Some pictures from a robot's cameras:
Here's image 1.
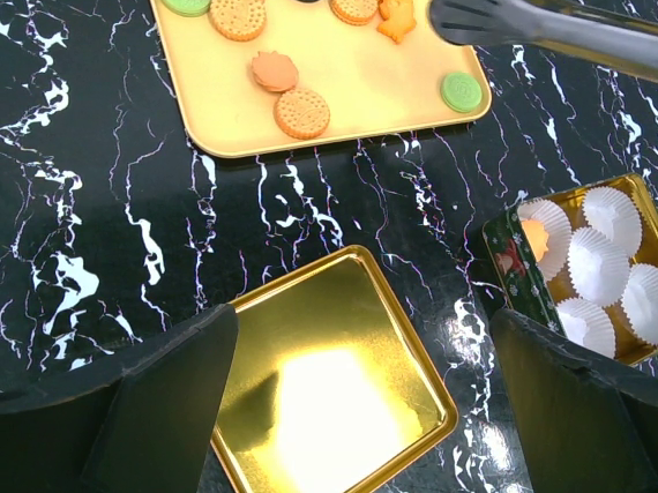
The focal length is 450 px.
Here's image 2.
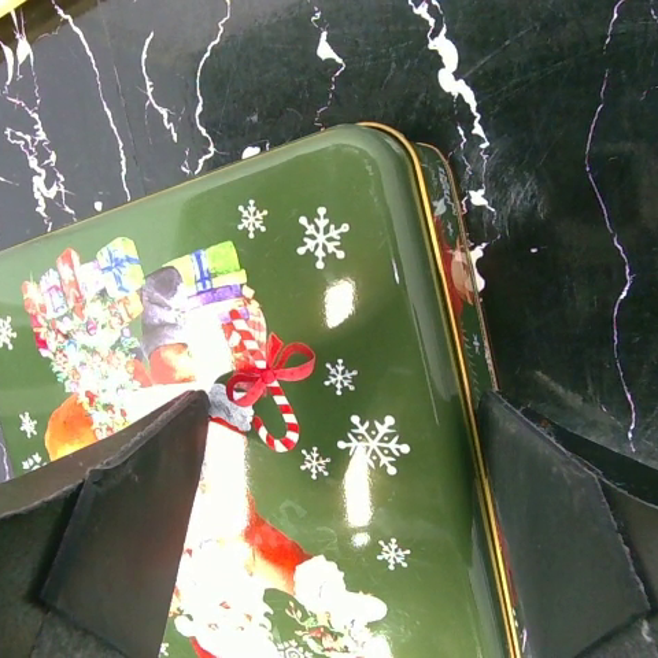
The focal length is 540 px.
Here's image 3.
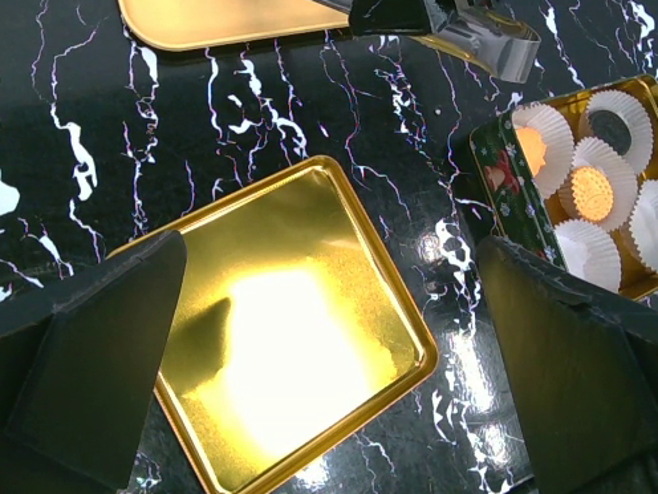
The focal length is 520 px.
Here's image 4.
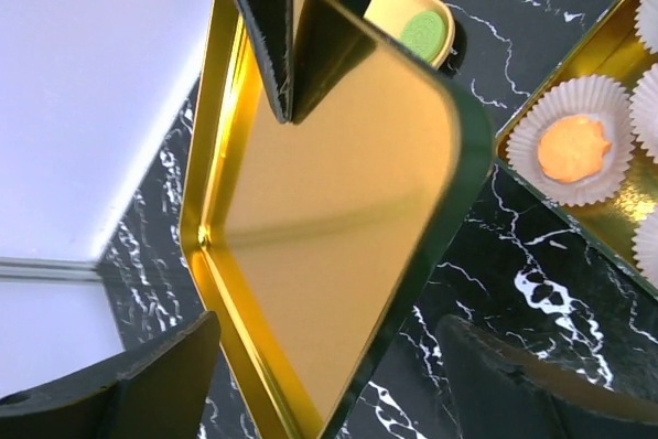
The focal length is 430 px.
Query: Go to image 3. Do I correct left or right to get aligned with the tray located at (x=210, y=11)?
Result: left
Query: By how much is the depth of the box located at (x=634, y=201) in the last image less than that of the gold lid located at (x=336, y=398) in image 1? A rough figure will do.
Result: 0.10m
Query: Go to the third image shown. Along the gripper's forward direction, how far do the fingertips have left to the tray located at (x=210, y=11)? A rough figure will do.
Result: 0.26m
